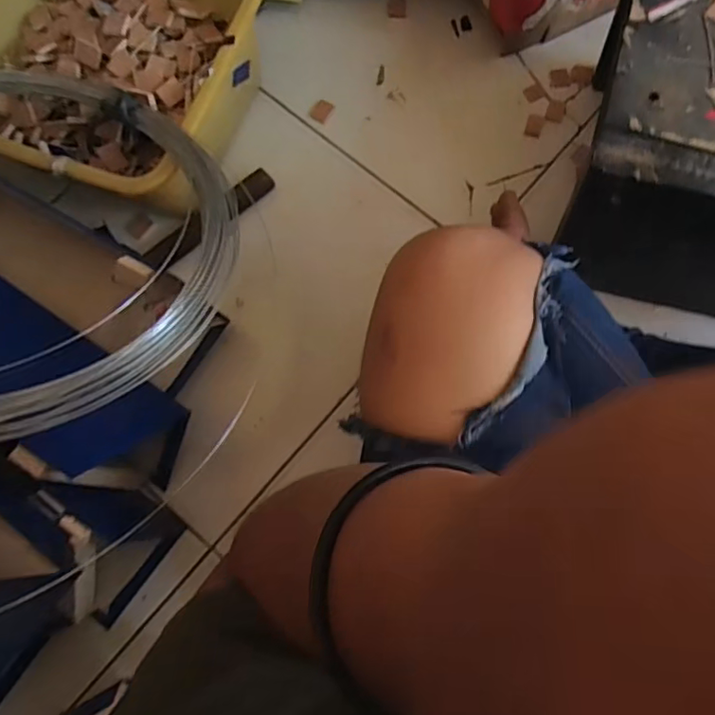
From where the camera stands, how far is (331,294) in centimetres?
62.4

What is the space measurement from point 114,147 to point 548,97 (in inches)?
18.37

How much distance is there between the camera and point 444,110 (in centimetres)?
63.6

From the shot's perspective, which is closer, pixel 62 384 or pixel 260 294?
pixel 62 384

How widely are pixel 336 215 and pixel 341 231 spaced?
18 mm

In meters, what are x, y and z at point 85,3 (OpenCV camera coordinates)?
(-0.272, -0.371, 0.643)

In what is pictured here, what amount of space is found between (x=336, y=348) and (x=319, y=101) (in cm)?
29.0

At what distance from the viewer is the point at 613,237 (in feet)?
1.633

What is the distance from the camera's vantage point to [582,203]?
492 millimetres

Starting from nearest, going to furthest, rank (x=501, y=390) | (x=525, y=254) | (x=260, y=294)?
(x=501, y=390), (x=525, y=254), (x=260, y=294)

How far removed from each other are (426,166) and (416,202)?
47mm

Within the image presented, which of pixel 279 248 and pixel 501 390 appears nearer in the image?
pixel 501 390

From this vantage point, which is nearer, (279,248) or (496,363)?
(496,363)

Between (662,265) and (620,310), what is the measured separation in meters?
0.069

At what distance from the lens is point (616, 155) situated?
369mm

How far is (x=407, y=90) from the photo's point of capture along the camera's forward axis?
0.650 metres

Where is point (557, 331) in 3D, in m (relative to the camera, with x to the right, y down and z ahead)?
(0.143, -0.019, 0.368)

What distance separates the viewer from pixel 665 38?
1.256 ft

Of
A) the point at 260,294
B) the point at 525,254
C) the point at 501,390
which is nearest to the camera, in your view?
the point at 501,390

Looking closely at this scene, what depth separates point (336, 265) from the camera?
2.054ft

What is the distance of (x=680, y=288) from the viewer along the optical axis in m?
0.506

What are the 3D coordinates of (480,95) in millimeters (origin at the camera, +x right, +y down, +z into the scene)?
(149, -307, 631)

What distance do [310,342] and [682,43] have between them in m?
0.435
